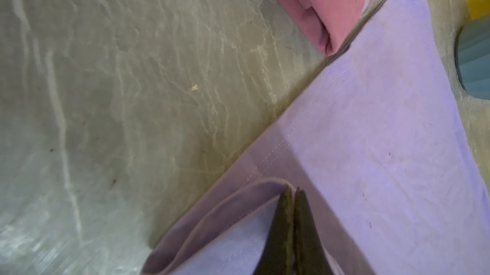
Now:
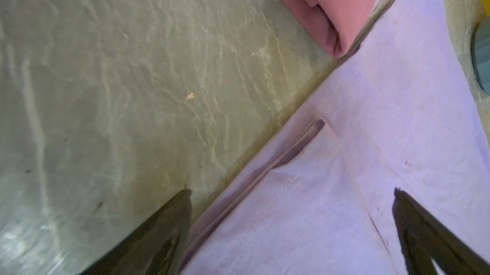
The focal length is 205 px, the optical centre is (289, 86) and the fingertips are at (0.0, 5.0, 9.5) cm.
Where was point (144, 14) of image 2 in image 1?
[153, 12]
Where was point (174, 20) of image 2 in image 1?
[181, 18]
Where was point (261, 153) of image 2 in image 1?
[257, 141]
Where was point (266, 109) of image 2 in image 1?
[262, 101]
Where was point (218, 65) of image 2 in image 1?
[219, 60]
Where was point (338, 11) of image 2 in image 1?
[330, 14]
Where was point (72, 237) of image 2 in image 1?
[91, 209]
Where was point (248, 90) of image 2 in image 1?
[246, 84]
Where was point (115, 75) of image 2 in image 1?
[127, 67]
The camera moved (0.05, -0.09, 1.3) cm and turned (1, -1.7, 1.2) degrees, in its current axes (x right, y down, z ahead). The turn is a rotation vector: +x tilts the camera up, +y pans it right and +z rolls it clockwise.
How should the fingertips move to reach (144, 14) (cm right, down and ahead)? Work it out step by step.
Same point in image 1: (153, 12)
Lens distortion: small
Without the rotation = (153, 12) rotated by (-1, 1.7, -1.2) degrees = (161, 20)
Disparity in x = 161 - 144 = 17 px
Pixels from centre = 161 - 289 = -128 px
Depth = (focal length · move right - pixels from centre · move ahead) / disparity = (205 · 0.05 - (-128) · 1.3) / 17 = (10.25 - (-166.4)) / 17 = 176.65 / 17 = 10.4 cm
Right of the camera ≈ -7.4 cm
Down from the camera ≈ -3.5 cm
From the fingertips = (right, down, depth) - fingertips = (-7.4, -3.5, 10.4) - (0.0, 5.0, 9.5) = (-7.4, -8.5, 0.9) cm
Is that point where the fingertips would close? no
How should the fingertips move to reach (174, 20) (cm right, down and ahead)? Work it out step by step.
Same point in image 1: (181, 18)
Lens distortion: small
Without the rotation = (181, 18) rotated by (-1, 1.7, -1.2) degrees = (188, 25)
Disparity in x = 188 - 174 = 14 px
Pixels from centre = 188 - 289 = -101 px
Depth = (focal length · move right - pixels from centre · move ahead) / disparity = (205 · 0.05 - (-101) · 1.3) / 14 = (10.25 - (-131.3)) / 14 = 141.55 / 14 = 10.1 cm
Right of the camera ≈ -5.7 cm
Down from the camera ≈ -3.1 cm
From the fingertips = (right, down, depth) - fingertips = (-5.7, -3.1, 10.1) - (0.0, 5.0, 9.5) = (-5.7, -8.1, 0.6) cm
Is that point where the fingertips would close? no
